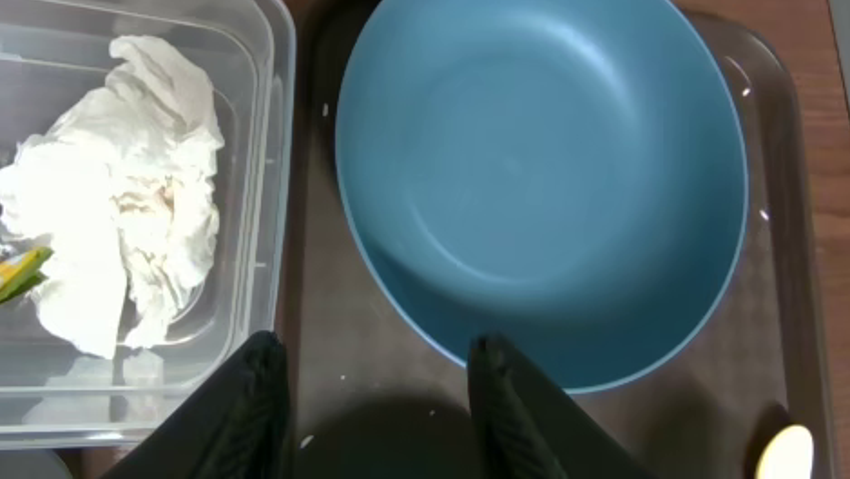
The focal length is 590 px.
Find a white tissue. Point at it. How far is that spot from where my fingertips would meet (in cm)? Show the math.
Where the fingertips would meet: pixel (368, 362), depth ≈ 9.5 cm
White tissue: pixel (102, 189), depth ≈ 20.2 cm
Ahead = object depth − fingertip depth = 20.2 − 9.5 = 10.7 cm
Right of the fingertips ≈ -9.3 cm
Down from the fingertips ≈ -2.2 cm
Straight-line distance = √(ahead² + right² + down²) = √(10.7² + (-9.3)² + (-2.2)²) = 14.3 cm
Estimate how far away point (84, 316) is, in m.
0.205
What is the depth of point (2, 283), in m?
0.187
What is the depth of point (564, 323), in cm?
28.2
